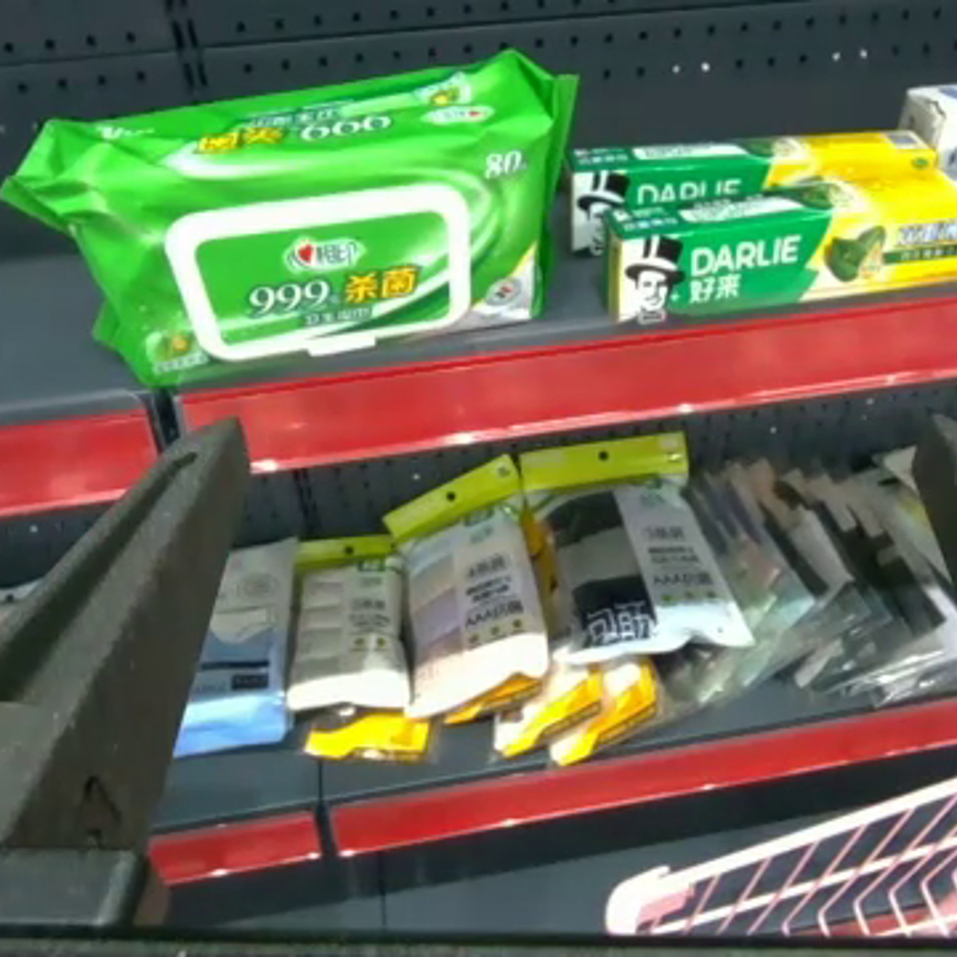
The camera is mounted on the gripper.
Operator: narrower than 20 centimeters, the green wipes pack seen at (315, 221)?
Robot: Yes.
